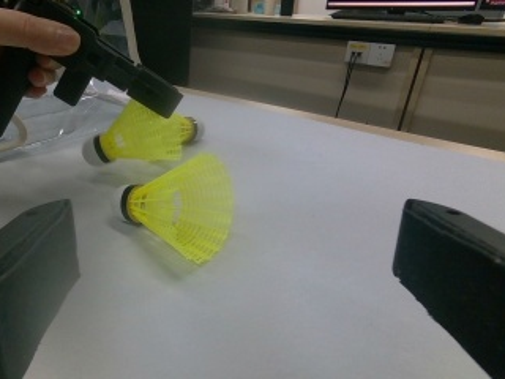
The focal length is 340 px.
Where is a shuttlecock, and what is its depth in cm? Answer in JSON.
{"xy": [180, 204], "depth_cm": 22.8}
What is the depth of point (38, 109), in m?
0.467
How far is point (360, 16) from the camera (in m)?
1.603
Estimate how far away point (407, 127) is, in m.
1.546
